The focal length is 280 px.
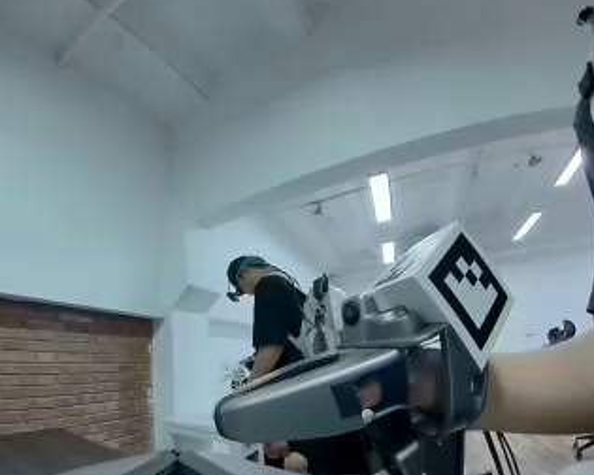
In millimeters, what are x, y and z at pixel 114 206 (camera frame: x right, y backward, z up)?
(-1103, -1566, 254)

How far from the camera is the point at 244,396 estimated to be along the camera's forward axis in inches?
5.33

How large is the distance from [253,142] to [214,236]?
75.6 cm

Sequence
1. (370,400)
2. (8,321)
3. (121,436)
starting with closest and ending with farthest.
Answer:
1. (370,400)
2. (8,321)
3. (121,436)

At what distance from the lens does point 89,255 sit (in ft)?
4.18

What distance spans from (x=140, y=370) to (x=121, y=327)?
0.33 metres

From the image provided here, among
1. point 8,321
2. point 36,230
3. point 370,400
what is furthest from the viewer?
point 36,230

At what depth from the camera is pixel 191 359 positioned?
1.73m

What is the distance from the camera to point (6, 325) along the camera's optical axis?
79.6 cm

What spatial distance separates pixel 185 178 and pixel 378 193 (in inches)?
92.88

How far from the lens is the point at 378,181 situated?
3466 mm

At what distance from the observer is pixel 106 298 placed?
1288 millimetres

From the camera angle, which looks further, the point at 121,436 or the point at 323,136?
the point at 323,136

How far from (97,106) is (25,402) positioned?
200.2 cm

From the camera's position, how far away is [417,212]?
464.1 cm

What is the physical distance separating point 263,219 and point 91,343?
2942mm

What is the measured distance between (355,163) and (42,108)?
1.85m

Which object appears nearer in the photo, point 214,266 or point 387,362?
point 387,362

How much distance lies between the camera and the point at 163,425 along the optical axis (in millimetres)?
1396

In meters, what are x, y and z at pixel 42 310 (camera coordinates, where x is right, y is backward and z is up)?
(-1.242, -1.001, -0.303)

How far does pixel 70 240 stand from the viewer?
118.7cm

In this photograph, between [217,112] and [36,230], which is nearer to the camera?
[36,230]

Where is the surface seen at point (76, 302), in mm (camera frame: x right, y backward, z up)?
(-1073, -1096, -279)
